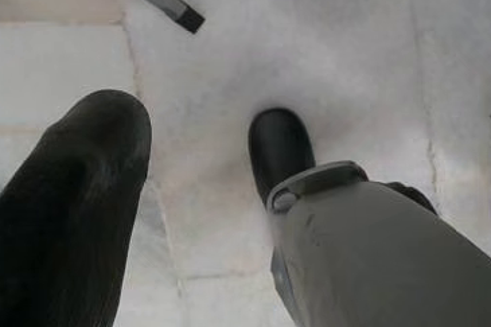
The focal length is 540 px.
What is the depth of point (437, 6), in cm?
59.6
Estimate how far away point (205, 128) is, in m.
0.59
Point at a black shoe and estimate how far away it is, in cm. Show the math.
Position in the image: (279, 141)
Endpoints: (252, 160), (311, 145)
Size in the image = √((311 - 252)² + (160 - 145)²) = 61 px
Real size ≈ 6.5 cm
Depth = focal length × real size / size in the image = 540 × 6.5 / 61 = 57.5 cm
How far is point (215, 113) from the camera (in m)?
0.59
